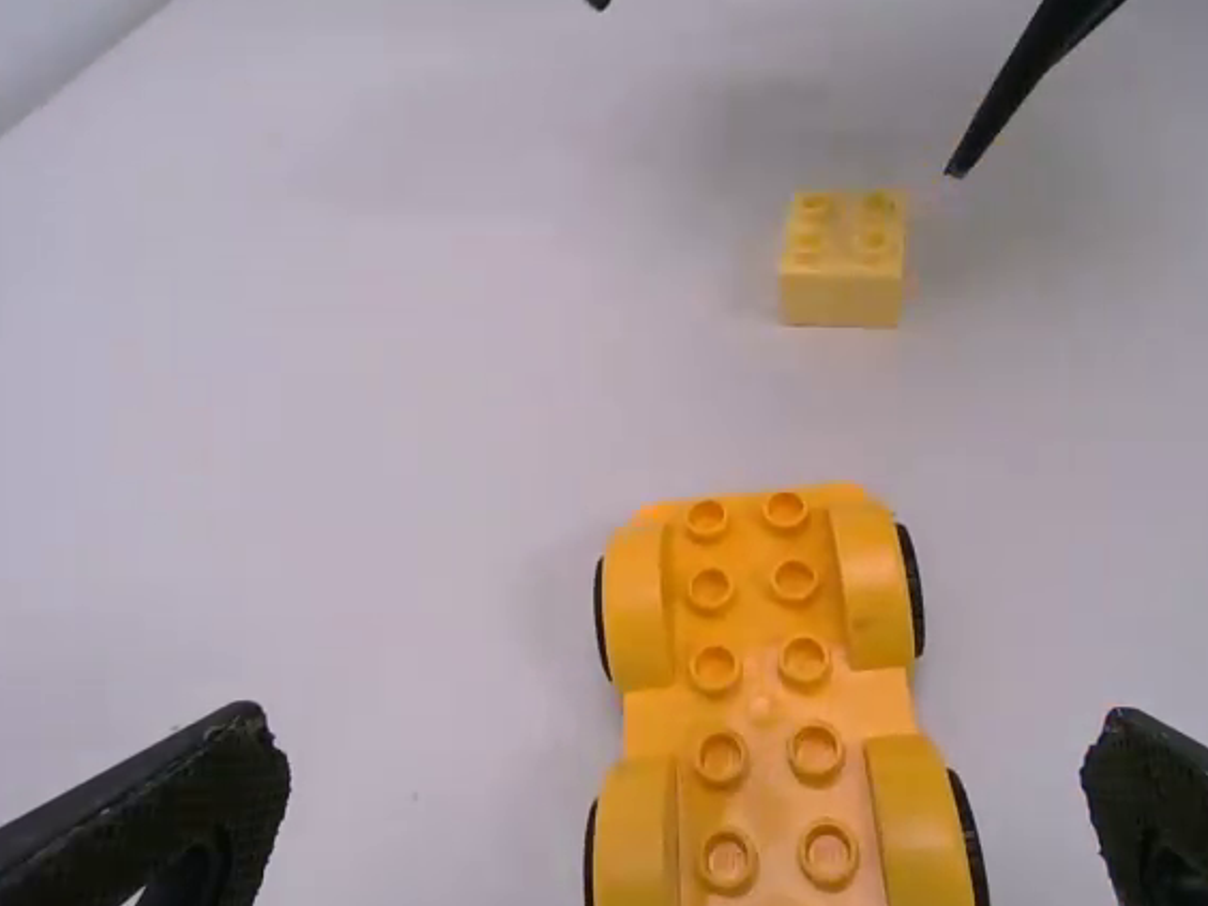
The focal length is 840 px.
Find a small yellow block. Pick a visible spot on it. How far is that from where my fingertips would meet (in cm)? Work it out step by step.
Where the fingertips would meet: at (680, 752), depth ≈ 9.5 cm
Small yellow block: at (840, 275), depth ≈ 21.6 cm
Ahead = object depth - fingertip depth = 21.6 - 9.5 = 12.1 cm
Right of the fingertips ≈ 4.2 cm
Down from the fingertips ≈ -7.9 cm
Straight-line distance = sqrt(ahead^2 + right^2 + down^2) = sqrt(12.1^2 + 4.2^2 + (-7.9)^2) = 15.0 cm
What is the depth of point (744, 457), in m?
0.21
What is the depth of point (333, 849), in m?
0.16
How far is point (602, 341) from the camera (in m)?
0.24
